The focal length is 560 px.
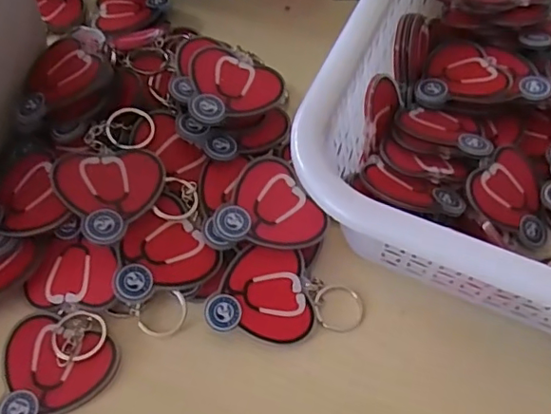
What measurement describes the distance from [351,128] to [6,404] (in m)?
0.204

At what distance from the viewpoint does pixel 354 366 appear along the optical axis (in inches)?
10.24

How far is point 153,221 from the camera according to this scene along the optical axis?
0.274 meters

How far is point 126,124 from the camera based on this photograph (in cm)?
29.7

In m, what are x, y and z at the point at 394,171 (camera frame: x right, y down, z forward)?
(0.062, -0.018, 0.287)

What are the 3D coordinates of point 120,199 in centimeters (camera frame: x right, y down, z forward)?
(-7.5, -0.3, 26.8)

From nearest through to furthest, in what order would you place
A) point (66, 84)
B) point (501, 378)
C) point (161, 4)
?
point (501, 378), point (66, 84), point (161, 4)

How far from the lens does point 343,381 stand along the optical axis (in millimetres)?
256

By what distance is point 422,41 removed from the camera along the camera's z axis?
0.327 meters

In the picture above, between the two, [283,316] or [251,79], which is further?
[251,79]

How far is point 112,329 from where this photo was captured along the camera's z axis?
0.865 ft

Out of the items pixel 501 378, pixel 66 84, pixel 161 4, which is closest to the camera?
pixel 501 378

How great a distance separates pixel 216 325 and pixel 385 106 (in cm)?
14.7

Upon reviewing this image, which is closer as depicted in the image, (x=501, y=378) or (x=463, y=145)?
(x=501, y=378)

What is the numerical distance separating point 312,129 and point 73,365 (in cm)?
15.2

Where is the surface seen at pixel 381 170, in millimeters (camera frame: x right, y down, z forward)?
(54, -19, 285)

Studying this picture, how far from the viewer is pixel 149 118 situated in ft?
0.975

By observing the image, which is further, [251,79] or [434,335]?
[251,79]

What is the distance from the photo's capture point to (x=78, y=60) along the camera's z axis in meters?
0.294

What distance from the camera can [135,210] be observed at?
10.50 inches

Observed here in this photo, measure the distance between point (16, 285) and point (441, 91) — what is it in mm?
248

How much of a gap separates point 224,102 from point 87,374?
148 millimetres

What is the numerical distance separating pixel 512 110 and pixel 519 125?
1.2 centimetres
